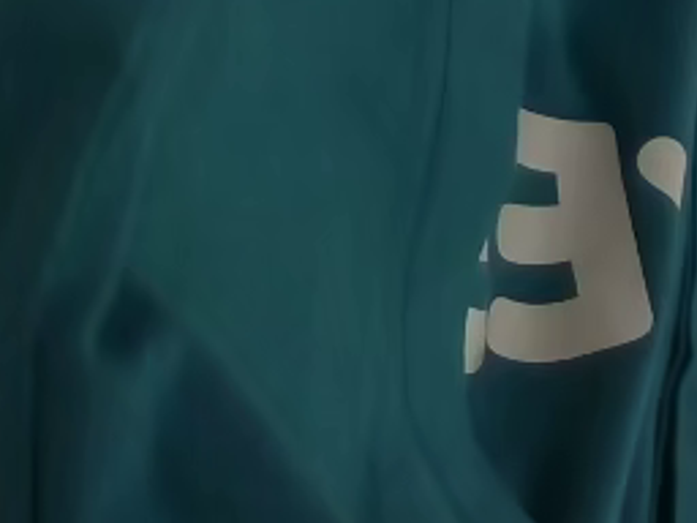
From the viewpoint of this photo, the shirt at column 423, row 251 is 0.27m away.
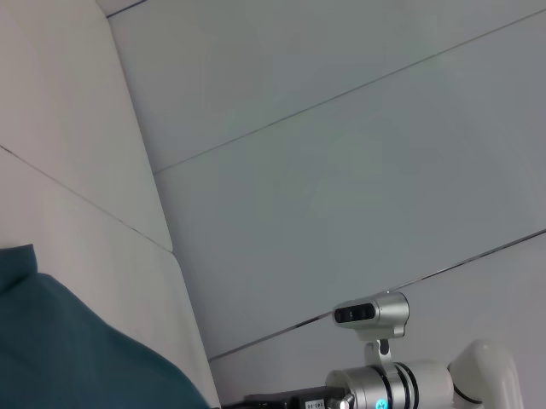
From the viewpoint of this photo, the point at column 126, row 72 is 1.12m away.
